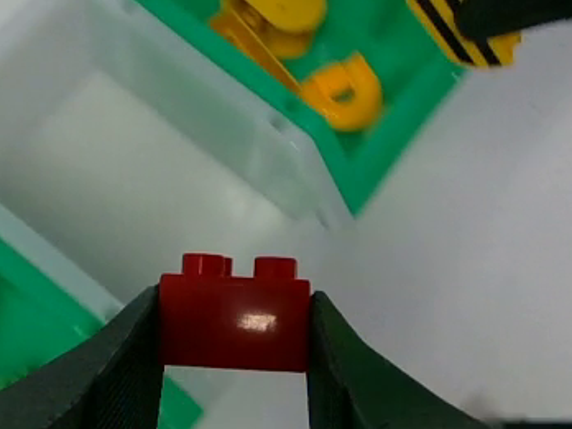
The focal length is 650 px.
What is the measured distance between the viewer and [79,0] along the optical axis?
0.302 meters

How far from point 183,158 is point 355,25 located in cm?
13.5

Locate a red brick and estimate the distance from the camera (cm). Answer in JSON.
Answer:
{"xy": [234, 316], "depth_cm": 13.6}

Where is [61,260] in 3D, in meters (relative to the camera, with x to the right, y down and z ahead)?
(-0.092, 0.019, 0.260)

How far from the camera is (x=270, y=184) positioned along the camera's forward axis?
1.113 feet

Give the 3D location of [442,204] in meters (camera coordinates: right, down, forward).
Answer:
(0.091, -0.006, 0.380)

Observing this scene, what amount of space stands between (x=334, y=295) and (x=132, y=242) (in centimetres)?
11.4

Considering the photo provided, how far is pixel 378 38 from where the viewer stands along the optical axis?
0.392m

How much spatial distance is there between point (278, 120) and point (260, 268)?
0.160 m

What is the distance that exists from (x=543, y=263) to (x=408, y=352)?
0.099 metres

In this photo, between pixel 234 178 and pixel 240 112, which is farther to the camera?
pixel 234 178

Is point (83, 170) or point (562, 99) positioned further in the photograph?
point (562, 99)

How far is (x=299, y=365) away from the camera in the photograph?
13.6 centimetres

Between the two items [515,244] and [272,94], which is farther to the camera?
[515,244]

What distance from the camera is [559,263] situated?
0.381 metres

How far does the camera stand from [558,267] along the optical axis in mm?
380

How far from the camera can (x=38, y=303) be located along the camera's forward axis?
0.255m

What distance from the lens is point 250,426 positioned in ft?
1.081
